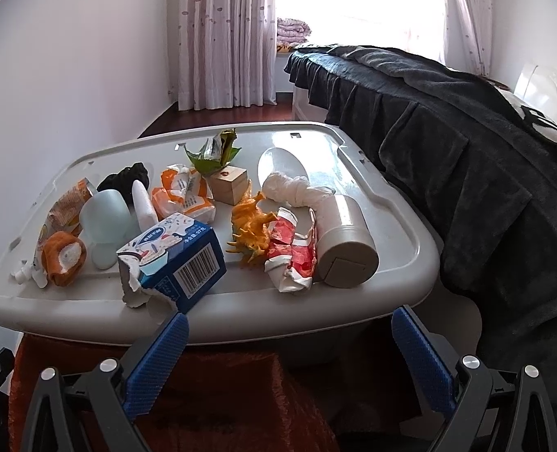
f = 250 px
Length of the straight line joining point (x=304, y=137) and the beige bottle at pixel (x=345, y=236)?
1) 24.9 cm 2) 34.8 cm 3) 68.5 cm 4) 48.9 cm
2) 34.8 cm
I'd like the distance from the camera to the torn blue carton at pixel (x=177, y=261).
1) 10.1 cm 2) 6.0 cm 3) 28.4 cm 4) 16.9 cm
4) 16.9 cm
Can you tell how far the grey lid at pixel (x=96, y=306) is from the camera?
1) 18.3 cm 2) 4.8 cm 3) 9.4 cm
1) 18.3 cm
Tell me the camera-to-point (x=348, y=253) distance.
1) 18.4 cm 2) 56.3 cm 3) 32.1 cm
1) 18.4 cm
